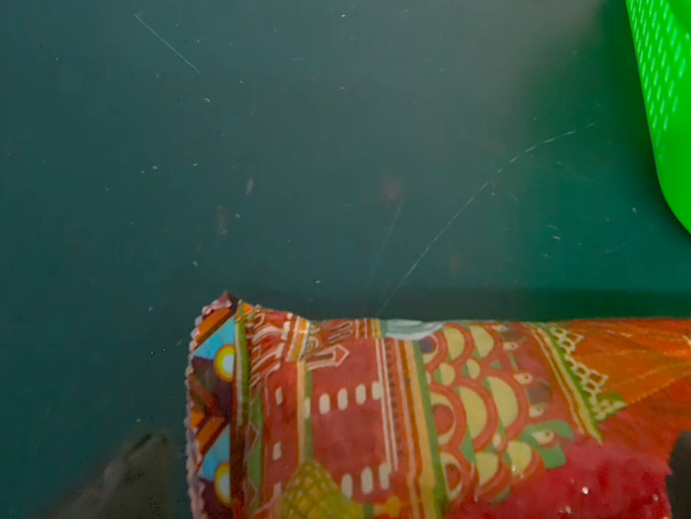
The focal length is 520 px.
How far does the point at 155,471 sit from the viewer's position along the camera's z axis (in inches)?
4.13

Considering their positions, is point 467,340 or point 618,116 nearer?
point 467,340

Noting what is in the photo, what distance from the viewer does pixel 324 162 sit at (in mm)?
206

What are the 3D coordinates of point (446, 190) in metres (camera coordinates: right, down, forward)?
(0.040, -0.025, 0.196)

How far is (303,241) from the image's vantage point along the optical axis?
190 mm

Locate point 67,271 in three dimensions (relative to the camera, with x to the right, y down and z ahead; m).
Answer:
(-0.091, 0.002, 0.192)

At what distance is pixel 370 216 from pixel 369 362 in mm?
69

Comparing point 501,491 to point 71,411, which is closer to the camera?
point 501,491

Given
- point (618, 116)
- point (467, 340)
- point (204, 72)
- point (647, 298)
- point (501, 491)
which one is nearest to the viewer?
point (501, 491)

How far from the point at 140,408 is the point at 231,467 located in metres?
0.045

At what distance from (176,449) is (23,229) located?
97mm

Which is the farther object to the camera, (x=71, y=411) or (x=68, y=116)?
(x=68, y=116)

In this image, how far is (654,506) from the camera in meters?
0.106

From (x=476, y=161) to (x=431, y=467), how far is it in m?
0.119

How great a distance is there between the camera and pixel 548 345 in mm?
132

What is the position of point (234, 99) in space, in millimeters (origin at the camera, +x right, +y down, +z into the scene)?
(-47, -66, 225)

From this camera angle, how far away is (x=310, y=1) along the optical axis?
0.255 m

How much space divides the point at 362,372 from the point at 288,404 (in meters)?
0.019

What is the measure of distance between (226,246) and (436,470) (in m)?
0.107

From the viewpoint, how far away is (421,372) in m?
0.131

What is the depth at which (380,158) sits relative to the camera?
0.205 metres

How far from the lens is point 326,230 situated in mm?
191

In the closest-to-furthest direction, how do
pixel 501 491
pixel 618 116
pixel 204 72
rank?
pixel 501 491 < pixel 618 116 < pixel 204 72
